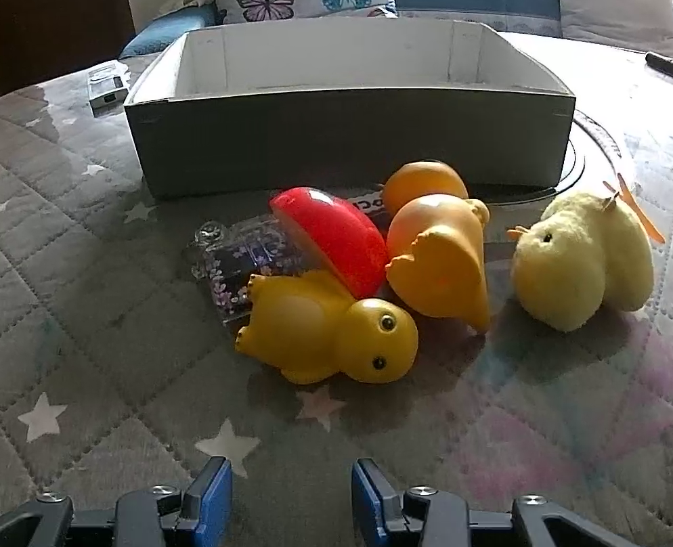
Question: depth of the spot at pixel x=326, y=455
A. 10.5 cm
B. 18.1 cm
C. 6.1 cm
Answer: B

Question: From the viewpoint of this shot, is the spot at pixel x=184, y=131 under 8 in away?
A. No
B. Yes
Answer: A

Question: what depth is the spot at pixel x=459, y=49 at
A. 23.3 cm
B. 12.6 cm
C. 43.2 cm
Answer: C

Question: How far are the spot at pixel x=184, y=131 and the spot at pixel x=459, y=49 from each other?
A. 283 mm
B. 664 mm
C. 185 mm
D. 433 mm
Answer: A

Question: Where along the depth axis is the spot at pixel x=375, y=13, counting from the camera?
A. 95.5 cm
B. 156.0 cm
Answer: B

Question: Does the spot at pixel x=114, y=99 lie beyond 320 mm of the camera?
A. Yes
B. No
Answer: A

